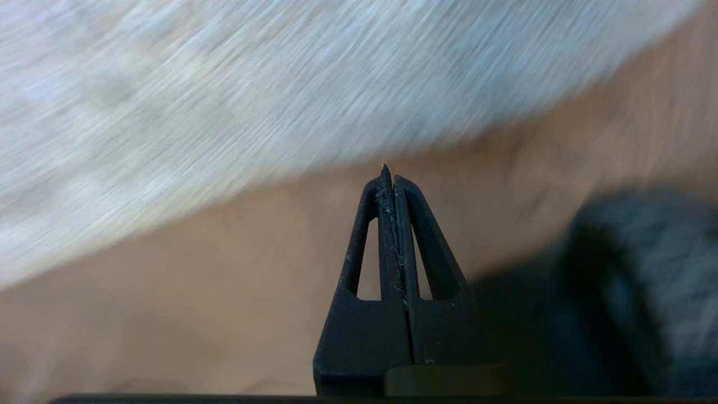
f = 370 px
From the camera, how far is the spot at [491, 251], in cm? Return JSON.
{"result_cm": 37.9}
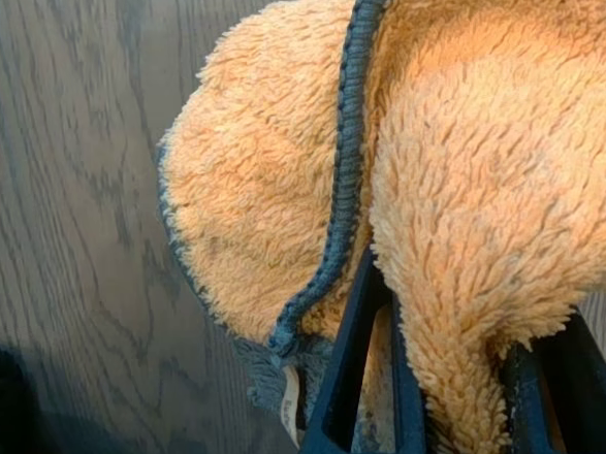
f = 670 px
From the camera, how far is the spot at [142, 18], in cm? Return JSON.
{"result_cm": 46.9}
